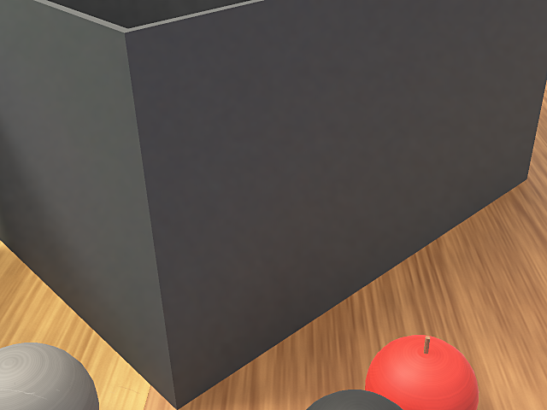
> What depth would a depth sensor at the camera report for the surface at column 106, row 323, in millimetres?
414 millimetres.
> Can you tell me whether the surface at column 28, row 130 or the surface at column 160, row 88 is closer to the camera?
The surface at column 160, row 88.
> What's the z-distance of the surface at column 528, row 0 from the camera, in millimetres?
485 millimetres.
> Please report the distance between the lens and the surface at column 85, row 353. Measure in millimetres.
420 millimetres.
> Which is the closer of the two, the surface at column 174, row 13 or the surface at column 389, row 245?
The surface at column 389, row 245.
> The surface at column 389, row 245 and the surface at column 28, row 130: distance, in millimetres?
258 millimetres.
